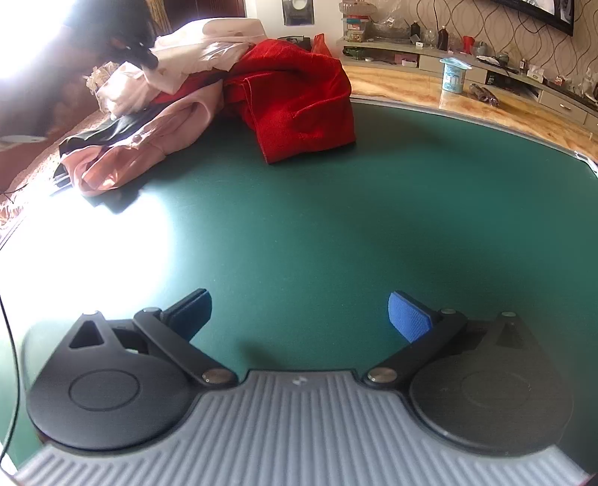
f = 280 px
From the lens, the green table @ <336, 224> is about 21 cm away.
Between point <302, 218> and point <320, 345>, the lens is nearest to point <320, 345>.
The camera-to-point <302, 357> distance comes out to 14 cm.
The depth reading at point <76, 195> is 28 cm.
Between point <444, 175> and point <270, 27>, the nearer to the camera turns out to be point <444, 175>.
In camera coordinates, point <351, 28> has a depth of 152 cm.
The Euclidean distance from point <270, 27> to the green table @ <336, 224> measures 229 cm.
